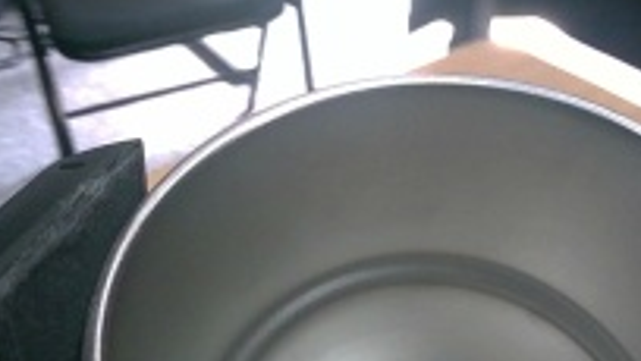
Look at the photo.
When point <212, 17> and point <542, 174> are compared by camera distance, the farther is point <212, 17>.
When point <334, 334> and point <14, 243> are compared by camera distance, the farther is point <334, 334>.
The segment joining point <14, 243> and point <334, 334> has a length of 2 inches.
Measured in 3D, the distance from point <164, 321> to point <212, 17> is 39 inches.
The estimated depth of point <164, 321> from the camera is 3 inches.
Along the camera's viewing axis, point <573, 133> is 3 inches out.
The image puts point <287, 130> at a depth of 4 inches.
